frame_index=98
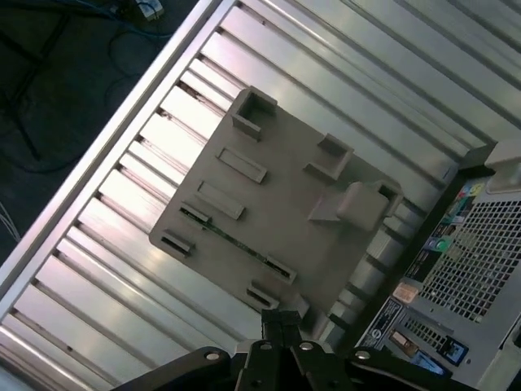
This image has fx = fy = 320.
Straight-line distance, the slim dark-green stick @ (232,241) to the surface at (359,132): 8 inches.
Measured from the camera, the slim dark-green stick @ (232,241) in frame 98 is 14 inches away.
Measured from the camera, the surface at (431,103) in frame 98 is 15 inches away.
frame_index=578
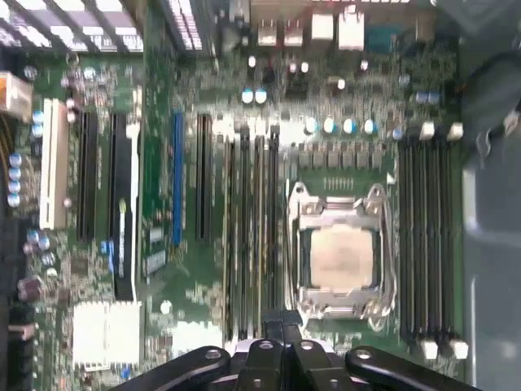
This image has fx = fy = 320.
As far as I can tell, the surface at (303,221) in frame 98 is 14 inches from the camera.
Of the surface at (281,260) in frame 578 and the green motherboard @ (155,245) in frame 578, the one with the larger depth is the surface at (281,260) in frame 578.
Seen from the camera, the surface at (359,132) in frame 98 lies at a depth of 15 inches.
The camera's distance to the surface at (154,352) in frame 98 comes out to 14 inches.
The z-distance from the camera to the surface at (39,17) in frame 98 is 45 inches.
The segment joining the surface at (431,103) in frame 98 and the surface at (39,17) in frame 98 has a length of 54 inches.
